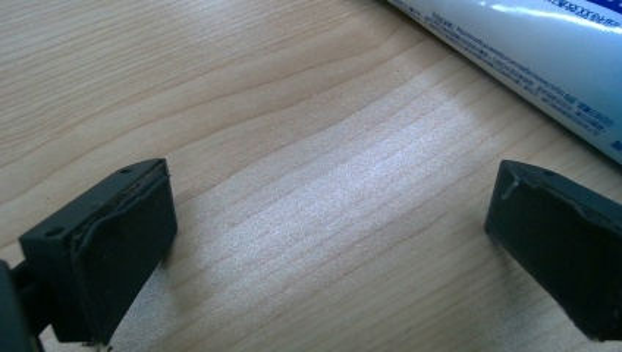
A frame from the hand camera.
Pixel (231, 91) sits 5in from the camera.
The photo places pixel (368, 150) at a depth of 4in.
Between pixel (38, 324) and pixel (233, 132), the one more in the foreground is pixel (38, 324).
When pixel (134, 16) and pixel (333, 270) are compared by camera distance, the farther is pixel (134, 16).
